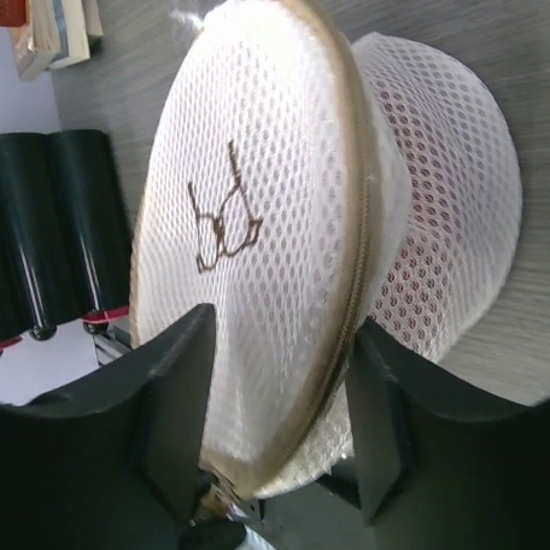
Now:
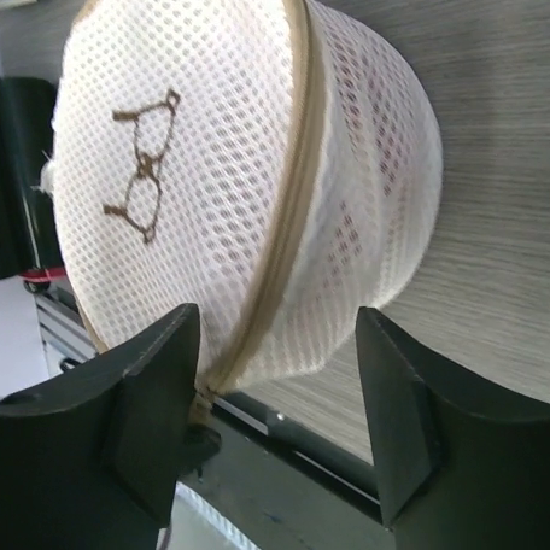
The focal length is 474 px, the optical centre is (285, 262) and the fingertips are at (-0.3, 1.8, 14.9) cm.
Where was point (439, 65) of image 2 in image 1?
[500, 90]
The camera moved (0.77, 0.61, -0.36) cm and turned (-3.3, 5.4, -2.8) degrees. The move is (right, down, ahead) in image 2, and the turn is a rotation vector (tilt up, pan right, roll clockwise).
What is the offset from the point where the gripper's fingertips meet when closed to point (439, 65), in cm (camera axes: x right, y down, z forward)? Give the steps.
Same point in image 1: (500, 90)
Lens distortion: small
Without the rotation = (500, 90) rotated by (3.3, -5.4, 2.8) degrees = (461, 75)
Disparity in x = 461 - 439 = 22 px
Pixels from centre = 461 - 285 = 176 px
Depth = (focal length * move right - pixels from centre * move ahead) / disparity = (474 * 0.77 - 176 * (-0.36)) / 22 = (364.98 - (-63.36)) / 22 = 428.34 / 22 = 19.5 cm
Right of the camera = (x - centre x) * depth / focal length = (439 - 285) * 19.5 / 474 = 6.3 cm
Down from the camera = (y - centre y) * depth / focal length = (65 - 262) * 19.5 / 474 = -8.1 cm
From the fingertips = (right, down, depth) - fingertips = (6.3, -8.1, 19.5) - (-0.3, 1.8, 14.9) = (6.6, -9.9, 4.6) cm
Between the fingers? no
